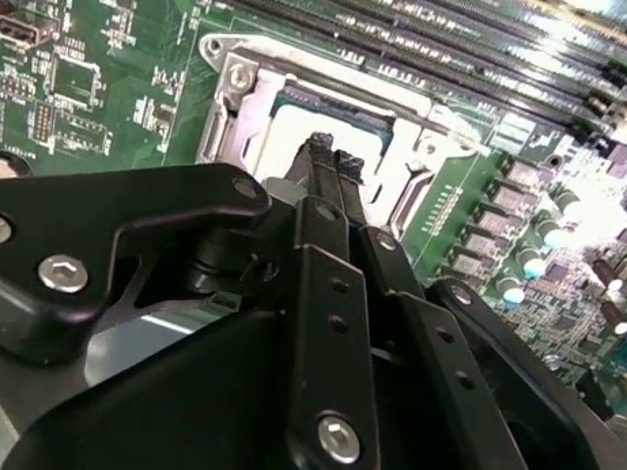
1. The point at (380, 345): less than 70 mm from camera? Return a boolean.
False
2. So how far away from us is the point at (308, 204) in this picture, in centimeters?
12.2
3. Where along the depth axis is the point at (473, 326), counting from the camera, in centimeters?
11.2
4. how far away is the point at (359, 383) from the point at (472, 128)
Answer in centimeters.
13.7
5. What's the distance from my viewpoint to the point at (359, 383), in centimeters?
7.3
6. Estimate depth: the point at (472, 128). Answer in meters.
0.188
